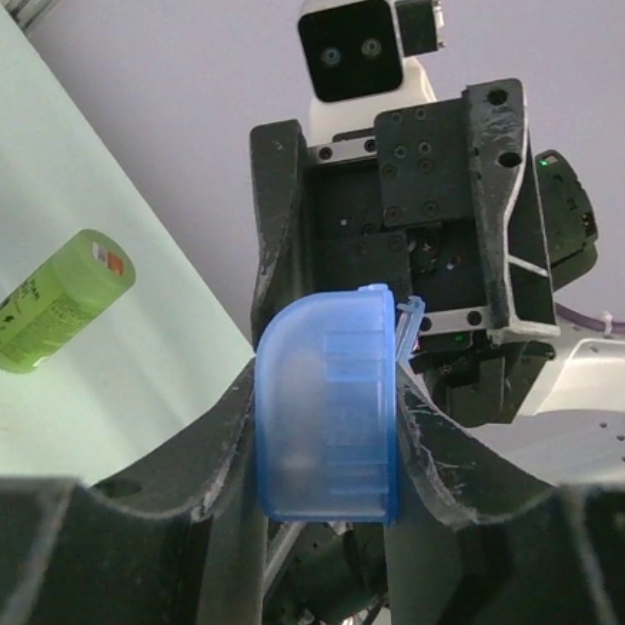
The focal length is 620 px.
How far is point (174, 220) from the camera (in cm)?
84.3
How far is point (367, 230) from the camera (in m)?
0.258
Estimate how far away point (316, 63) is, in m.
0.267
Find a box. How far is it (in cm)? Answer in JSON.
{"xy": [330, 408], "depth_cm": 10.3}
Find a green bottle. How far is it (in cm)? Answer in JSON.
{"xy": [53, 300], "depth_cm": 39.6}
